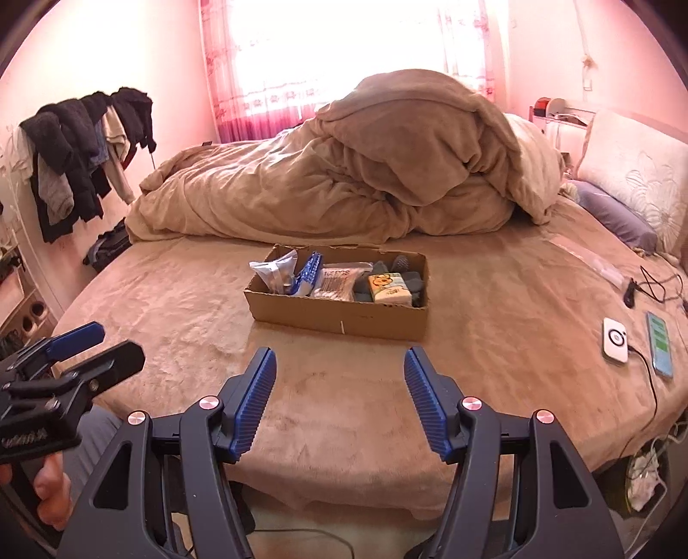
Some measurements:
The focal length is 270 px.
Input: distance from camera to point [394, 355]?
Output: 33.1 cm.
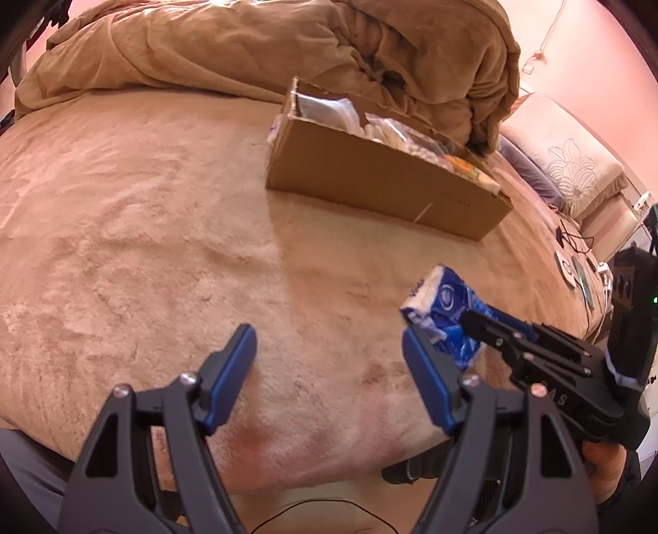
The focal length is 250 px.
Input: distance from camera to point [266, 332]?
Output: 13.1 cm.
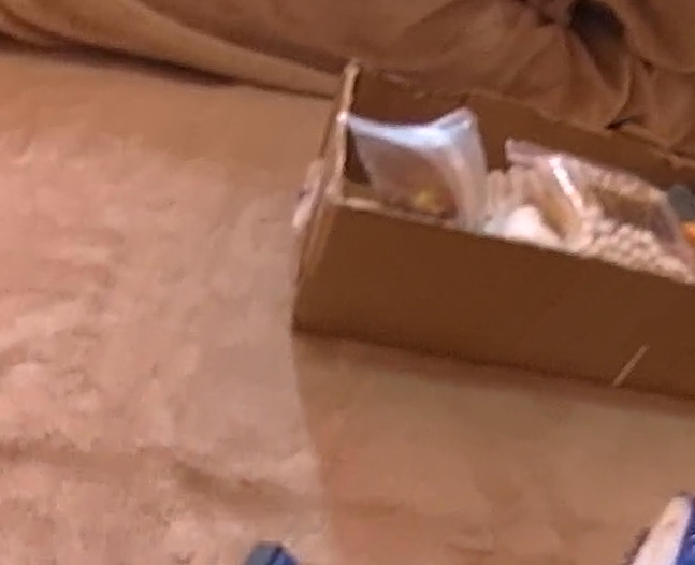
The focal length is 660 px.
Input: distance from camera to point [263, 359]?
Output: 24.6 cm.
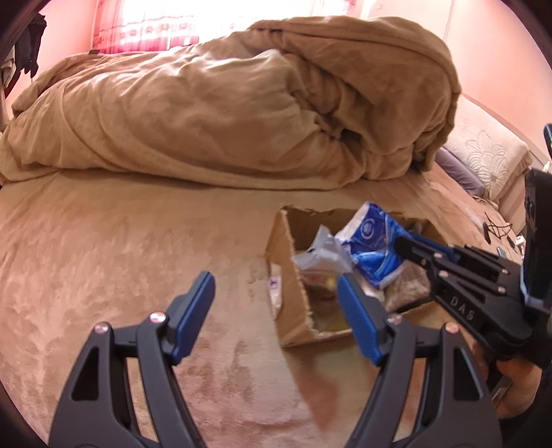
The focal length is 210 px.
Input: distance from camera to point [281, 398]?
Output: 13.4 cm.
